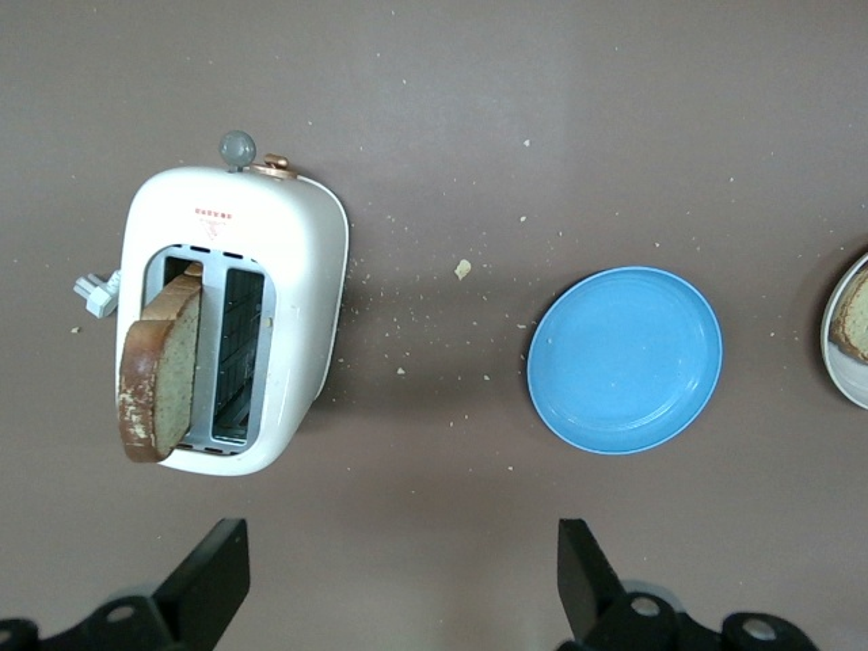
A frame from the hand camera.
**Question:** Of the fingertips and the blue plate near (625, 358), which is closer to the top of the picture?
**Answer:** The blue plate near (625, 358)

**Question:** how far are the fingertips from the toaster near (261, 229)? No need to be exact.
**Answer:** 24 centimetres

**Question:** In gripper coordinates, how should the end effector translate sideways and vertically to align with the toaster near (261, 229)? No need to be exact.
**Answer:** Left by 11 centimetres and up by 11 centimetres

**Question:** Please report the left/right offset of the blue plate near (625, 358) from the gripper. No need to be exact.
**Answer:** Right by 20 centimetres

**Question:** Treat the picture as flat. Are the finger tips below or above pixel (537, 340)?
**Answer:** Below

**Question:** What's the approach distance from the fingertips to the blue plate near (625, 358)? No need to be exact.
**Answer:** 38 centimetres

